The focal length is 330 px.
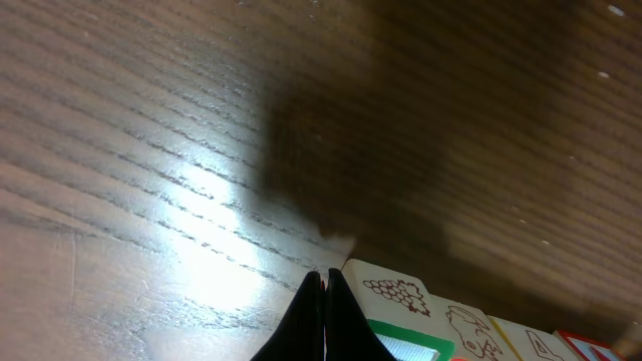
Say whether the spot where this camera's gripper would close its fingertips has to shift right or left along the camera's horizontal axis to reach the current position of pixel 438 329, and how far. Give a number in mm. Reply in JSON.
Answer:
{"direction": "right", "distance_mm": 37}

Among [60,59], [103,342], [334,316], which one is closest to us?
[334,316]

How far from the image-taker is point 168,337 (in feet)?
0.41

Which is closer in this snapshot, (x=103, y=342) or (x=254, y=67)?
(x=254, y=67)

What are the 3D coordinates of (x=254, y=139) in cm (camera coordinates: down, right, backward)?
(-1.2, -2.0, -10.2)

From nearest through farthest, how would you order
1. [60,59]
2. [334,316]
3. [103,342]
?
[334,316], [60,59], [103,342]

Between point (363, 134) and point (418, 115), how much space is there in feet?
0.06

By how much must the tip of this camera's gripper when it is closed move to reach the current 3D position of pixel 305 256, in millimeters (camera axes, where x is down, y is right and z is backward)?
(-8, -4, -20)

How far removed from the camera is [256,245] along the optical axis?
0.370 feet

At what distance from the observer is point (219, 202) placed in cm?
10.7

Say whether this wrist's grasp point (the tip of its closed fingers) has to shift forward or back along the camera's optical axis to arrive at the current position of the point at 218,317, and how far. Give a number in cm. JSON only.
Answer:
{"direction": "forward", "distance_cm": 2.7}

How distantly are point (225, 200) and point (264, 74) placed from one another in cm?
4.2

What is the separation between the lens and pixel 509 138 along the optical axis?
0.344 feet

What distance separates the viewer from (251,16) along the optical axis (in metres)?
0.09

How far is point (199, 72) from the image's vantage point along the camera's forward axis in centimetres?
9.5

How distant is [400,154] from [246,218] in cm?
5.5

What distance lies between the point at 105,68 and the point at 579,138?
0.489 feet

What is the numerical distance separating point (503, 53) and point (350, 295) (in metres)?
0.08

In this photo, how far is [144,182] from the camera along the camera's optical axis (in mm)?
104

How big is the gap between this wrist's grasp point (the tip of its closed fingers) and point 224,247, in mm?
39

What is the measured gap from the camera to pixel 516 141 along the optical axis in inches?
4.15

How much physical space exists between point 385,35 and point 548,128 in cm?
6.1

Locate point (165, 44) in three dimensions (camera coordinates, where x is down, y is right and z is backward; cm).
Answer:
(-3.8, -4.4, -9.2)

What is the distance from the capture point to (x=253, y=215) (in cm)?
10.9

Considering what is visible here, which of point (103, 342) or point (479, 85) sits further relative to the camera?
point (103, 342)

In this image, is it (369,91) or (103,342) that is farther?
(103,342)

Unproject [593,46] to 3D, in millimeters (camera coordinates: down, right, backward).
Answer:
(-40, 83, -97)
